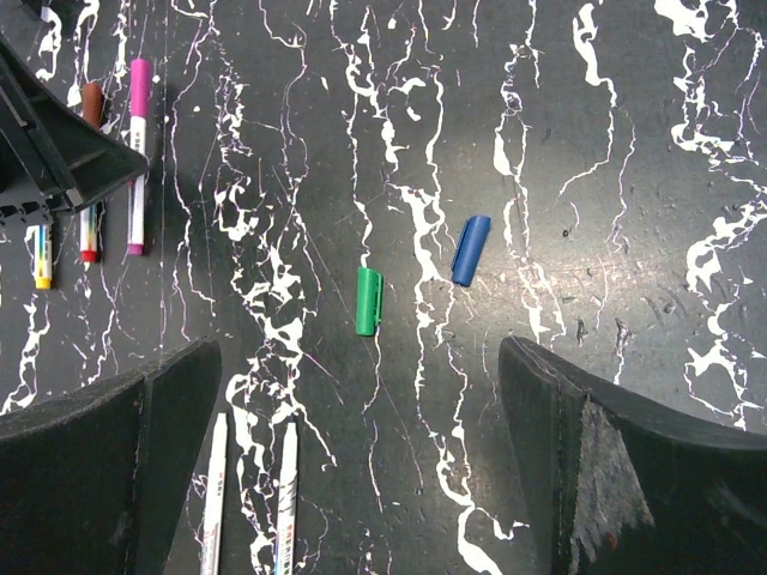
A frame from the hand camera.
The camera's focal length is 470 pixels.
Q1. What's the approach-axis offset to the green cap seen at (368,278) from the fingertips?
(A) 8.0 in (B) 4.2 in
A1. B

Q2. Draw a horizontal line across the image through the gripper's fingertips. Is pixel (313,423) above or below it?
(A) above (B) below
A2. B

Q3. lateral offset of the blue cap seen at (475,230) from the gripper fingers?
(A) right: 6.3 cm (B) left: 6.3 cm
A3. A

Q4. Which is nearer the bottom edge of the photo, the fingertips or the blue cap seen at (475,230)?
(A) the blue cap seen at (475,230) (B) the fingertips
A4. B

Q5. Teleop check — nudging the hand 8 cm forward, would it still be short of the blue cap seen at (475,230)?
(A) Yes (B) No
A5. A

